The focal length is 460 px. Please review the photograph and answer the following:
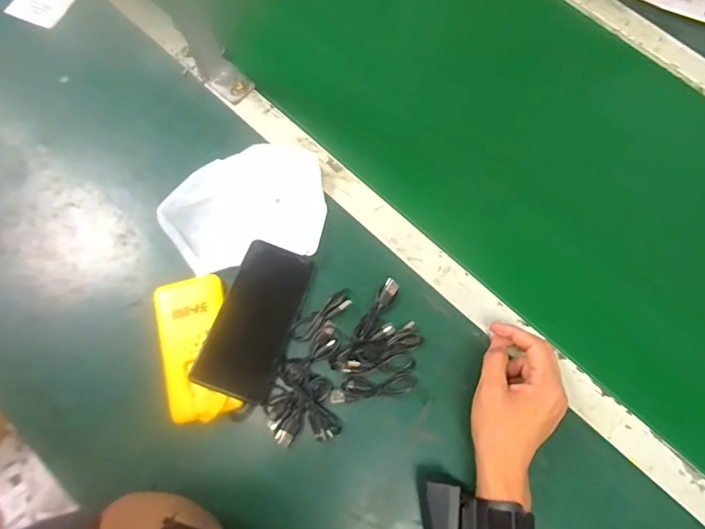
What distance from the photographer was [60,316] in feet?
1.55

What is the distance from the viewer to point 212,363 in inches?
17.71

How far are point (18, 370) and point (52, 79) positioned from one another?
345mm

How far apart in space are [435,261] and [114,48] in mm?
473

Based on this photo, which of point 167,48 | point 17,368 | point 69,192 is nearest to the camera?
point 17,368

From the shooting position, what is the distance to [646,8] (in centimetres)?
60.1

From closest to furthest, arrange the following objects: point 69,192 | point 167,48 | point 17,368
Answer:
point 17,368 < point 69,192 < point 167,48

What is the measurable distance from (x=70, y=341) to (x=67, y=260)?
0.09 m

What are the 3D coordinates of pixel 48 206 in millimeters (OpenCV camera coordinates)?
(-337, -65, 506)

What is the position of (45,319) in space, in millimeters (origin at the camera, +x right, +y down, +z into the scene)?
(-315, 57, 469)

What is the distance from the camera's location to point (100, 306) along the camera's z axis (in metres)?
0.48

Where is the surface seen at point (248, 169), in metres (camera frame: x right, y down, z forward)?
(-0.114, -0.104, 0.499)

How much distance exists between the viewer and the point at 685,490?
43.6cm

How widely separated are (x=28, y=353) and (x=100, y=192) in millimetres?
183

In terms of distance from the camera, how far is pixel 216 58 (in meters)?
0.55

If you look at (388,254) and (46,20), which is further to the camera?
(46,20)

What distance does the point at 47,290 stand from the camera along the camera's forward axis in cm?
47.9

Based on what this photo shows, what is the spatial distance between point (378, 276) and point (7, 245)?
39.8cm

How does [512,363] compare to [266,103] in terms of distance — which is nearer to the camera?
[512,363]

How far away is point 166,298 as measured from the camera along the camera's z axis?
0.47 metres

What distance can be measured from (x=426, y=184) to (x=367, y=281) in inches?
20.51

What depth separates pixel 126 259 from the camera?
19.43 inches

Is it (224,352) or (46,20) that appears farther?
(46,20)
